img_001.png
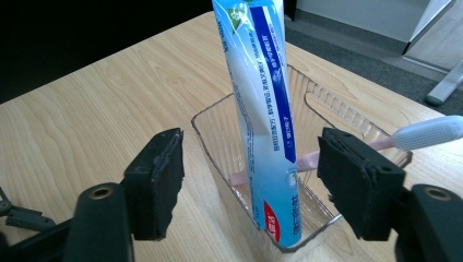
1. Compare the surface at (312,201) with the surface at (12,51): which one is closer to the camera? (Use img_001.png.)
the surface at (312,201)
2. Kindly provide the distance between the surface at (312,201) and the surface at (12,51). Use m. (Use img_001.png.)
about 0.665 meters
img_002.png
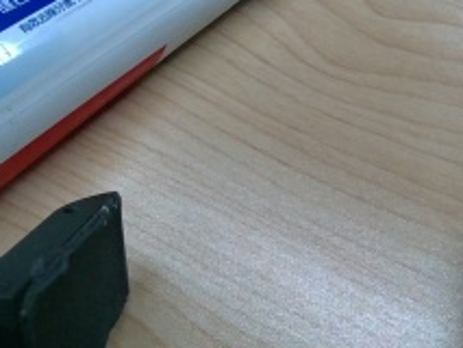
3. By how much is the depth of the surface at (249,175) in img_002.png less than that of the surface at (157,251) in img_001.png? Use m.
0.101 meters
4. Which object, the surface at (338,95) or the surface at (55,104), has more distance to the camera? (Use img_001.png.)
the surface at (55,104)
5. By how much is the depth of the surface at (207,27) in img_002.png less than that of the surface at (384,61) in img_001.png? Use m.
1.146 meters
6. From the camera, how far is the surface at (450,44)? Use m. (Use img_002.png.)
about 0.131 meters
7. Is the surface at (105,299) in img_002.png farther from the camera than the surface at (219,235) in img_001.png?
no
